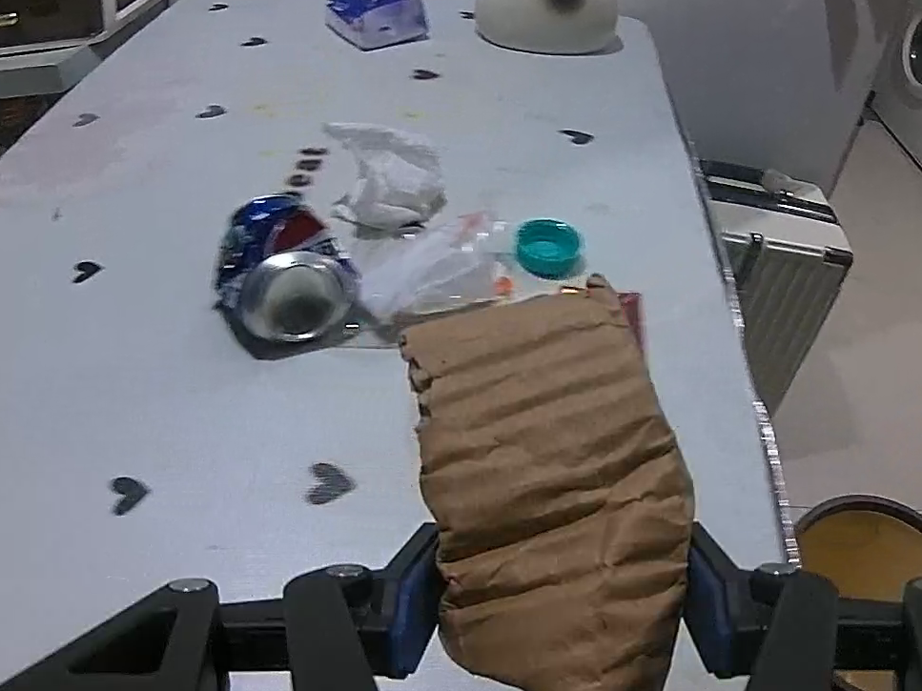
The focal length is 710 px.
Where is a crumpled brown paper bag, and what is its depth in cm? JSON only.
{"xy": [550, 490], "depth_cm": 12.4}
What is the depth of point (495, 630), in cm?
11.9
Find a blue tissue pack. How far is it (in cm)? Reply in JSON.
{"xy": [374, 13], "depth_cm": 72.8}
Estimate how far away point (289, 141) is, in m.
0.592
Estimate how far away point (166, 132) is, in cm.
58.3
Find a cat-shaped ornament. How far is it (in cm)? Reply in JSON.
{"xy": [550, 9], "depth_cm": 75.9}
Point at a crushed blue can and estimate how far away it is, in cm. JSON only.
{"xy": [283, 280], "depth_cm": 39.7}
